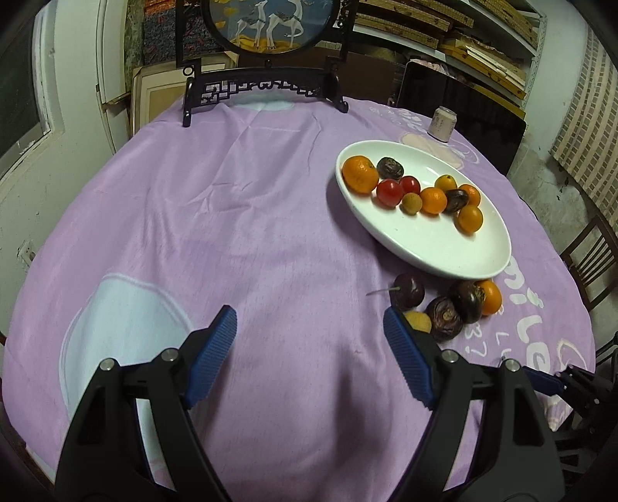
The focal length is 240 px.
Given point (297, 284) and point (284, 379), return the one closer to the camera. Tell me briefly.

Point (284, 379).

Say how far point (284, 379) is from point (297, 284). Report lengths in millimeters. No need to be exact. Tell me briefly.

Best guess: 76 mm.

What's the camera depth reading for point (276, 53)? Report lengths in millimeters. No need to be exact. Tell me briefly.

It's roughly 396 mm from the lens.

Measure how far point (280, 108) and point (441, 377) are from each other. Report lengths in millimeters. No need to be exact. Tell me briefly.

I'd say 556 mm.

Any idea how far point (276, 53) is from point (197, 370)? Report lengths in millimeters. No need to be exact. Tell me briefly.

The distance is about 572 mm.

